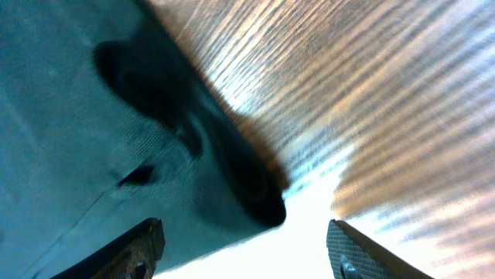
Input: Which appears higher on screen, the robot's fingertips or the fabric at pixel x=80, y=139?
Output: The fabric at pixel x=80, y=139.
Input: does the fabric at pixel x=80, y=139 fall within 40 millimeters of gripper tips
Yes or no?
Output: No.
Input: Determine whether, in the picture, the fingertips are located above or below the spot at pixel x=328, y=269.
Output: Above.
